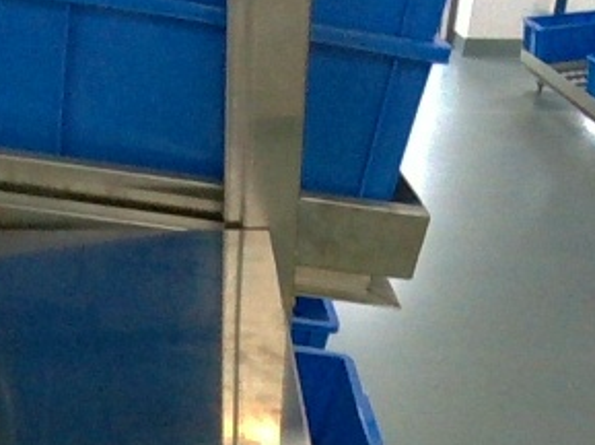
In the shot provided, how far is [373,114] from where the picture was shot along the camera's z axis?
31.56 inches

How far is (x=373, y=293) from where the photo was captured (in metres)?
0.855

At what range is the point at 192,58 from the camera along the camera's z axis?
2.521 ft

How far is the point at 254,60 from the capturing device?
0.684m

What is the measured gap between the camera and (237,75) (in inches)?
27.11

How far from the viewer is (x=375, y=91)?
0.794m

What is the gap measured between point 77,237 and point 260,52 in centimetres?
21.6

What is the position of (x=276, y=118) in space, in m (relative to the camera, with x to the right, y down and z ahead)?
(-0.019, -0.084, 0.704)

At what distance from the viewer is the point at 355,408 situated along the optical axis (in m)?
1.186

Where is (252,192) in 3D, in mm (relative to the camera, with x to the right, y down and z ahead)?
(-41, -24, 728)

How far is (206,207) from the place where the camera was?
770mm

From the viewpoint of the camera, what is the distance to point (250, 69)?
686mm

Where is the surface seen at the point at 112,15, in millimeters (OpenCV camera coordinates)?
(-166, -182, 750)
